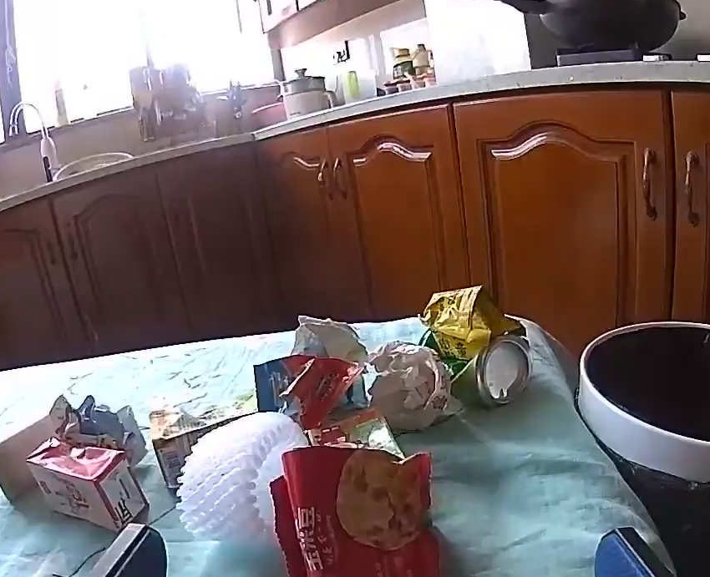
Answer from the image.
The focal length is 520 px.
Could you estimate how far the point at x=569, y=84 is from the camera in inches? Tell me briefly.

Around 29.7 inches.

Tell me the distance from the viewpoint to the point at x=686, y=351. [inches] Tell me briefly.

Roughly 15.1 inches.

How far into the scene is the point at x=667, y=509, counting from the camera in inches? Tell me briefly.

Somewhere near 9.2 inches.

Who's closer to the camera, the point at x=12, y=292 or the point at x=367, y=504? Tell me briefly.

The point at x=367, y=504, I think.

What's the depth to the point at x=347, y=523 in inches? Answer in a sentence.

I'd say 7.9 inches.

